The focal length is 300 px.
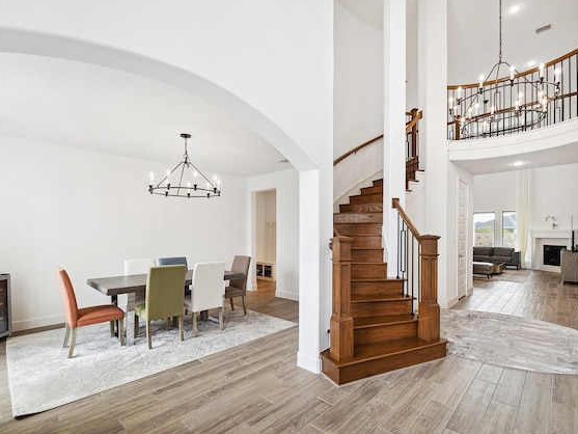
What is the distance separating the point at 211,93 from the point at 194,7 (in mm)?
501

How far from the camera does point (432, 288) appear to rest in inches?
122

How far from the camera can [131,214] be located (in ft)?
17.3

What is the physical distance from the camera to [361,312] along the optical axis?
331 centimetres

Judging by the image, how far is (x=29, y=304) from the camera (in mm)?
4258

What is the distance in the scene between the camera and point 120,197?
16.9 ft

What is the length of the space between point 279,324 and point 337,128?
11.4 ft

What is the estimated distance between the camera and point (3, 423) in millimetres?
2114

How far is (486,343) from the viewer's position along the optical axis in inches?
134

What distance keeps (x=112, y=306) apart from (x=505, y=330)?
16.4ft

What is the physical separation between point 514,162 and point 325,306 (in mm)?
4717

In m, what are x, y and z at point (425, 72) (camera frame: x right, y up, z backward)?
(2.36, 2.49, -5.09)

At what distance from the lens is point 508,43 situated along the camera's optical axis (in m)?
6.47

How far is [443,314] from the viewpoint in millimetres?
4583

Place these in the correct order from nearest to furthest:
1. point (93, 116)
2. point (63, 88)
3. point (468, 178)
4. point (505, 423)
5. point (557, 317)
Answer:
point (505, 423) → point (63, 88) → point (93, 116) → point (557, 317) → point (468, 178)

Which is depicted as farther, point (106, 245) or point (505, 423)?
point (106, 245)

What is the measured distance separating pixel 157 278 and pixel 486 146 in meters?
5.32

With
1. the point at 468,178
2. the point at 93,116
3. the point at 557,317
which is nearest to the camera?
the point at 93,116

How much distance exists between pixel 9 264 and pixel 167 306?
8.33 feet

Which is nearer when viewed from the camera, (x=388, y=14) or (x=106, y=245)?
(x=388, y=14)

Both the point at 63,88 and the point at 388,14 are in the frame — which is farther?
the point at 388,14

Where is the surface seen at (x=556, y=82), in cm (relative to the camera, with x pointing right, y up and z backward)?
(317, 159, -348)

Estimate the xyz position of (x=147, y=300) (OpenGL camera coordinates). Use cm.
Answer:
(-160, -95, -336)
